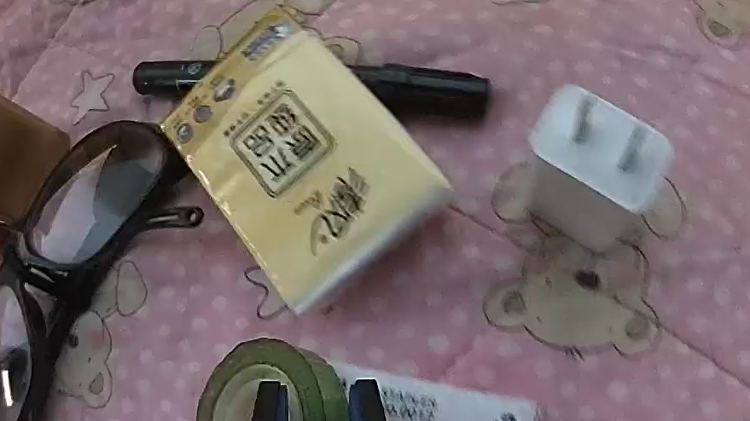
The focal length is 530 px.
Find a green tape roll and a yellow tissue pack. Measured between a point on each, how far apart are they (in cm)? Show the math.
Green tape roll: pixel (232, 395), depth ≈ 13.5 cm
Yellow tissue pack: pixel (309, 173), depth ≈ 13.6 cm
Offset in the image plane ≈ 6.2 cm
Depth offset = 13.6 - 13.5 = 0.1 cm
Distance = sqrt(offset in the image plane^2 + depth offset^2) = sqrt(6.2^2 + 0.1^2) = 6.2 cm
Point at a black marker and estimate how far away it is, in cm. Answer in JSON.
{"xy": [428, 85], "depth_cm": 14.9}
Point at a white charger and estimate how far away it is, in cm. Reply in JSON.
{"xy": [600, 173], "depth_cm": 10.1}
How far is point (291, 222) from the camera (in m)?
0.138
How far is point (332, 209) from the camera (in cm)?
13.4
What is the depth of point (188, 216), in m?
0.159
